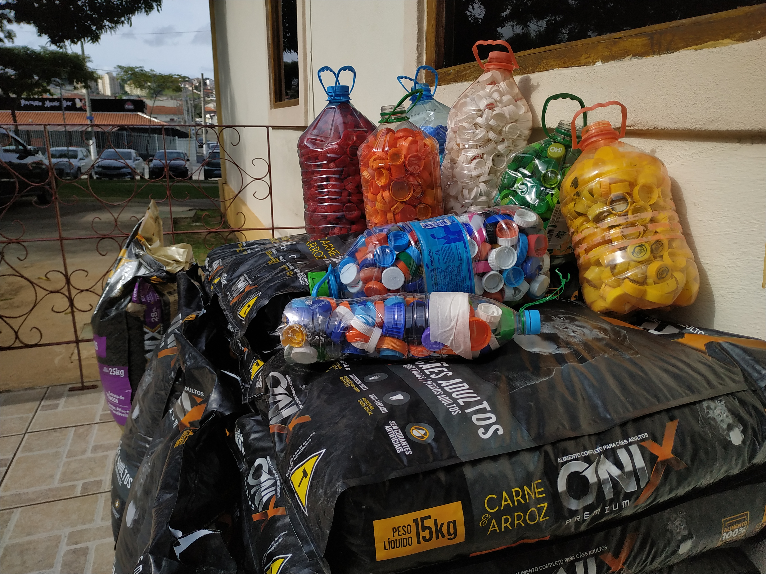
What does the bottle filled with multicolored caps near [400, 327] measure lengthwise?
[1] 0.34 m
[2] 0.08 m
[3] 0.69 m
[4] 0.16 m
1
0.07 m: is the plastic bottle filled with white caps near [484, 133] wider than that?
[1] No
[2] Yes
2
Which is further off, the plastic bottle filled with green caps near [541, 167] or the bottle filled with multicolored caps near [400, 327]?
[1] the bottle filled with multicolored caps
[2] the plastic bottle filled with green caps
2
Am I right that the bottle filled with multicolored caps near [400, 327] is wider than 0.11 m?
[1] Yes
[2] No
2
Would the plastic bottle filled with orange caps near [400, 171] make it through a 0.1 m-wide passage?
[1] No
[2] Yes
1
